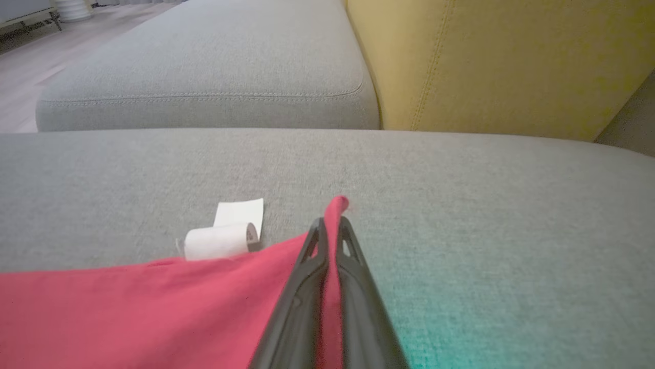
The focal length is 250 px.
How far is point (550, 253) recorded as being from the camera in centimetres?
12.9

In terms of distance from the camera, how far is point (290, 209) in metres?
0.143

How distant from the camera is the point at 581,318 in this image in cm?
10.5

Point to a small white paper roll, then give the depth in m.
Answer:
[220, 239], 0.116 m

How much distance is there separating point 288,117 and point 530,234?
0.317m

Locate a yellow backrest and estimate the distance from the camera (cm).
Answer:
(501, 61), 26.7 cm

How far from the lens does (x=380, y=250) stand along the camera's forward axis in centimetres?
12.5

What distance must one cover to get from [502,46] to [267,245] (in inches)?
12.26

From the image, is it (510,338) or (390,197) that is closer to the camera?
(510,338)

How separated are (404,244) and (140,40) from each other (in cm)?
56.7

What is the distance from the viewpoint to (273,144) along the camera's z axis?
0.204 m

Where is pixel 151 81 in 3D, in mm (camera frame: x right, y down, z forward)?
(-255, -178, 357)

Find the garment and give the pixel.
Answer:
(153,312)

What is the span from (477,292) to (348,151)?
0.417ft

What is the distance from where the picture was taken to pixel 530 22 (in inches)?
9.35

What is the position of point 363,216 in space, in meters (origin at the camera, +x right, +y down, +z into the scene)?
(0.020, 0.006, 0.141)

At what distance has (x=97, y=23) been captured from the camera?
208.6 centimetres

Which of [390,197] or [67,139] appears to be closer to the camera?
[390,197]

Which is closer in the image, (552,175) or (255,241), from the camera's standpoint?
(255,241)

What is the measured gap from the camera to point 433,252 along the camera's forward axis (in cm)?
12.6
